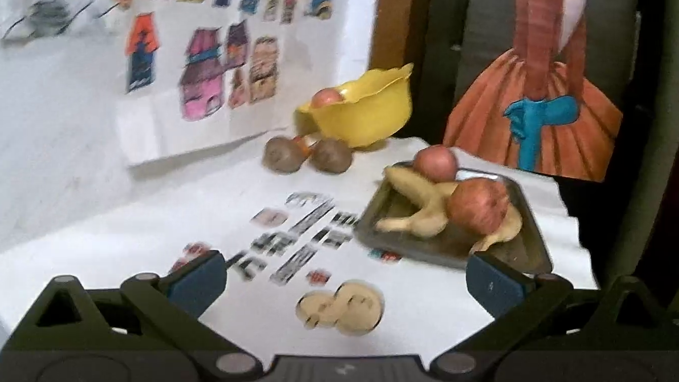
- To pass between the small fruit at (x=434, y=162) and the kiwi at (x=330, y=153) without going around either, which side of the small fruit at (x=434, y=162) should the fingers skim past, left or right?
- left
- For the shortest reach from an image edge to the tray at (x=524, y=254), should the arm enter from the right or left edge?
- right
- If I put my fingers on the left side of the small fruit at (x=434, y=162), from the camera's view, are they between the small fruit at (x=434, y=162) and the kiwi at (x=330, y=153)?
- yes
